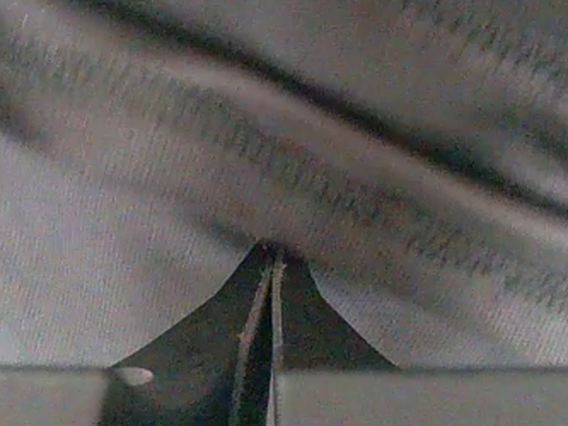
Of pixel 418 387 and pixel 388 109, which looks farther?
pixel 388 109

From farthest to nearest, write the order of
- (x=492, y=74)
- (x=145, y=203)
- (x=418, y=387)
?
(x=145, y=203) → (x=492, y=74) → (x=418, y=387)

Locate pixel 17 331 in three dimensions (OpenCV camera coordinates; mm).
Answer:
(-65, 29, 167)

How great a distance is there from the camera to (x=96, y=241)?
14.6cm

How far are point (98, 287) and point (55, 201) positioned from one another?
0.022 metres

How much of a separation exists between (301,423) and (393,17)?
3.35 inches

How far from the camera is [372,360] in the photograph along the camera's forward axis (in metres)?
0.085

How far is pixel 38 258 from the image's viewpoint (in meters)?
0.154

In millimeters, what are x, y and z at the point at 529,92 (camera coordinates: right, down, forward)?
(40, -20, 106)

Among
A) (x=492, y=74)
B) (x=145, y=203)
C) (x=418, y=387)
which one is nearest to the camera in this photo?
(x=418, y=387)

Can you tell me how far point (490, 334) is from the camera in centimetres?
13.4

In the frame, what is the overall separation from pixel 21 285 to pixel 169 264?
41mm

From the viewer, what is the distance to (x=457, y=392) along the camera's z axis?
33mm

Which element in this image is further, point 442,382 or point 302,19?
point 302,19

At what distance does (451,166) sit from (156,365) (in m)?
0.066

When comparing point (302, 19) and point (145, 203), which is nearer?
point (302, 19)

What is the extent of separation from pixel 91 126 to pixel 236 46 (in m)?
0.031

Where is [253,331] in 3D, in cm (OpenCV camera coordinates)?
(-0.4, 1.6, 9.4)

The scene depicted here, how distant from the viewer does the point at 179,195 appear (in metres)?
0.129

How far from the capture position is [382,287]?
0.133 meters

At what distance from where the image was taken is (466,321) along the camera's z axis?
0.134 metres

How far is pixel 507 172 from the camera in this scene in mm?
118
